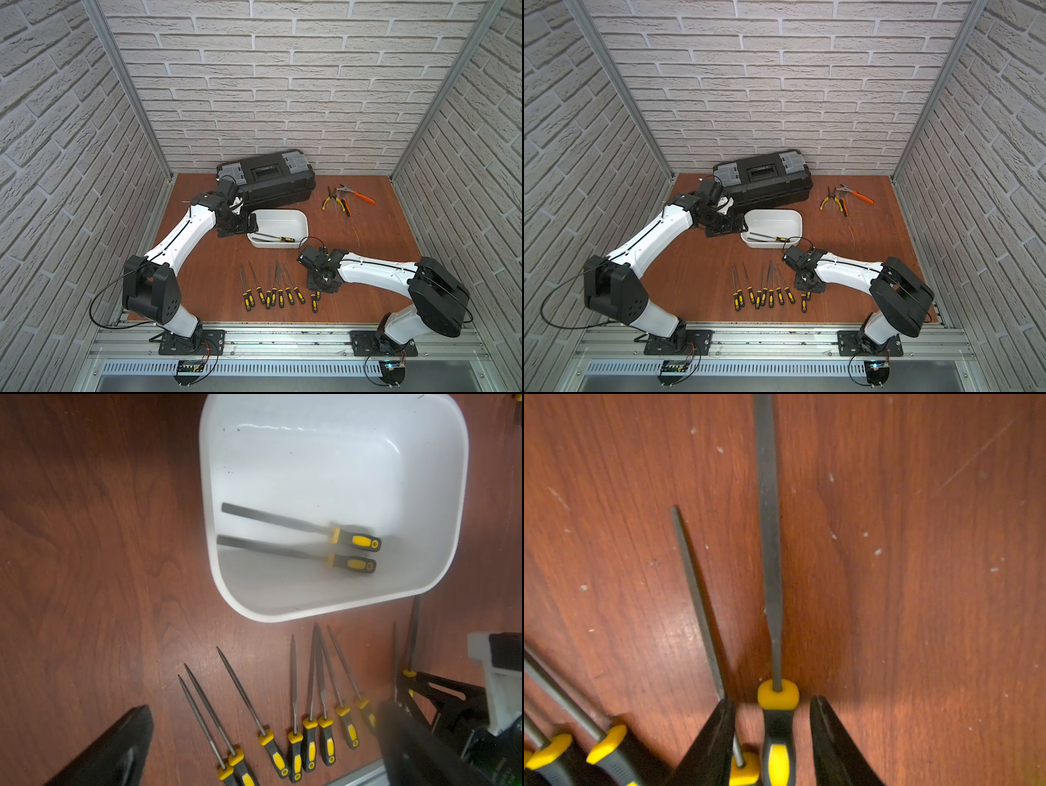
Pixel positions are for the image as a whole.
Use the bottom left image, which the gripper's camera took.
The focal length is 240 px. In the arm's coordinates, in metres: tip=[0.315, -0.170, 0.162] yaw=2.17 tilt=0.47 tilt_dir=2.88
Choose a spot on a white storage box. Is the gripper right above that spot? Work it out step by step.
White storage box: pixel (204, 463)
Spot straight below the gripper: (209, 604)
Gap right in the image ≈ -0.009 m
Gap up in the image ≈ 0.103 m
Image right, in the arm's axes = (cos(yaw), sin(yaw)) = (cos(2.17), sin(2.17)) = (-0.564, 0.826)
Image up, in the arm's axes = (-sin(yaw), cos(yaw)) = (-0.826, -0.564)
Move = gap right * image right + gap up * image up = -0.009 * (-0.564, 0.826) + 0.103 * (-0.826, -0.564) = (-0.080, -0.066) m
Goal = tip + move = (0.315, -0.170) + (-0.080, -0.066) = (0.235, -0.236) m
Distance to move = sqrt((-0.080)^2 + (-0.066)^2) = 0.104 m
Lined up (within 0.02 m)? 0.104 >= 0.02, so no
